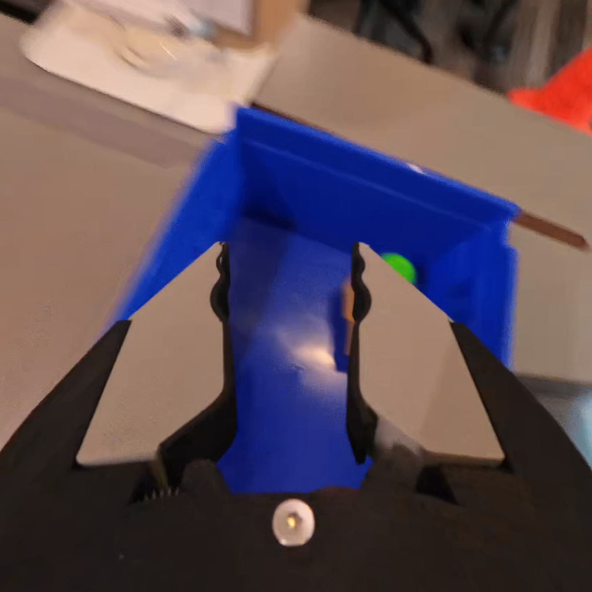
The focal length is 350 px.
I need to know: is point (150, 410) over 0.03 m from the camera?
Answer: Yes.
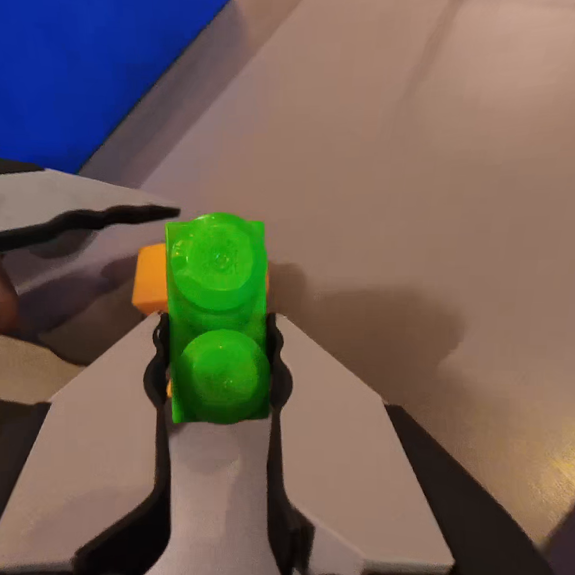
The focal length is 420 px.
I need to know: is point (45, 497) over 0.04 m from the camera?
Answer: Yes.
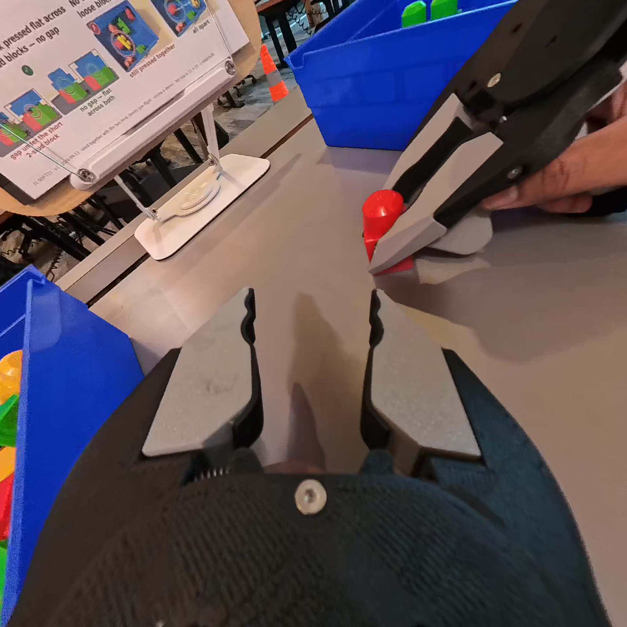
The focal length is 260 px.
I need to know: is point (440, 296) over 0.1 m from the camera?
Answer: Yes.
